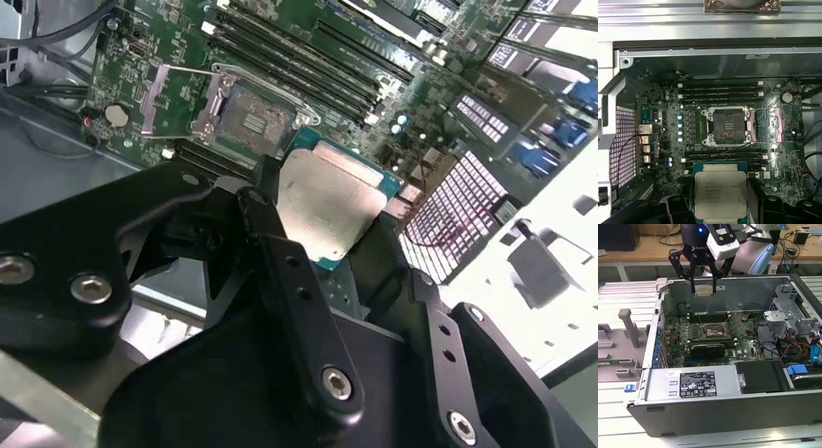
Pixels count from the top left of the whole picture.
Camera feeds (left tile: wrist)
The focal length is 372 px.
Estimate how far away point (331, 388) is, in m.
0.062
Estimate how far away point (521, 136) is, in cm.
22.0
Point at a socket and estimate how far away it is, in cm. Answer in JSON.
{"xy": [254, 115], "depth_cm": 32.9}
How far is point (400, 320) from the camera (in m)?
0.107
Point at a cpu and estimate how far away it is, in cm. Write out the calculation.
Position in the image: (327, 199)
Endpoints: (279, 174), (367, 227)
Span in the image = √((367 - 279)² + (227 - 174)²) = 103 px
True span ≈ 4.2 cm
Depth = focal length × true span / span in the image = 372 × 4.2 / 103 = 15.2 cm
